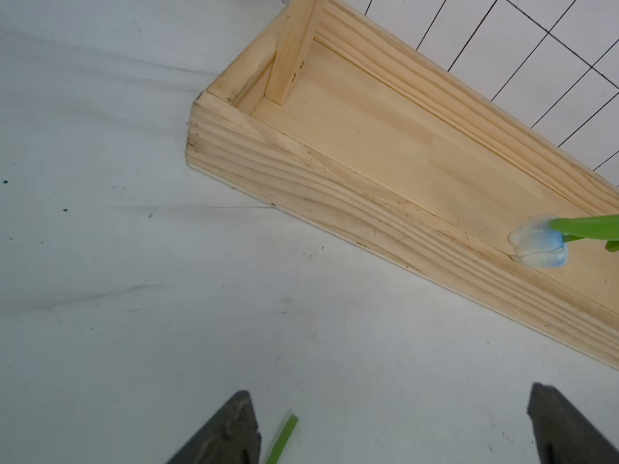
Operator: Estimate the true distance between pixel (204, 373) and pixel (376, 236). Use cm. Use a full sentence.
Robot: The distance separating pixel (204, 373) and pixel (376, 236) is roughly 13.1 cm.
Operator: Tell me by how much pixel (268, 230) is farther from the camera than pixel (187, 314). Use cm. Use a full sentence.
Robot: How much farther pixel (268, 230) is than pixel (187, 314) from the camera: 4.1 cm.
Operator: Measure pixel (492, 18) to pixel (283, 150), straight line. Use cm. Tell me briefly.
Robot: Straight-line distance, pixel (492, 18) to pixel (283, 150): 33.5 cm.
